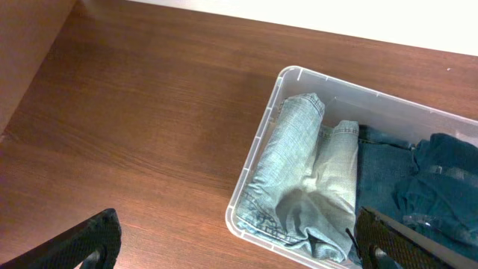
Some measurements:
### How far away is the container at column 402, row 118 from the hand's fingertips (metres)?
0.410

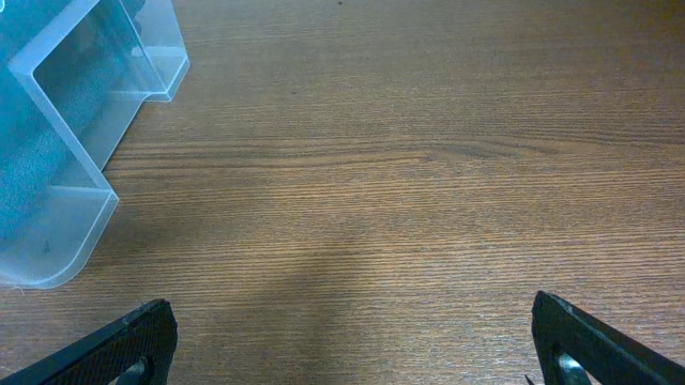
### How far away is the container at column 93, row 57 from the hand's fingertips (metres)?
0.270

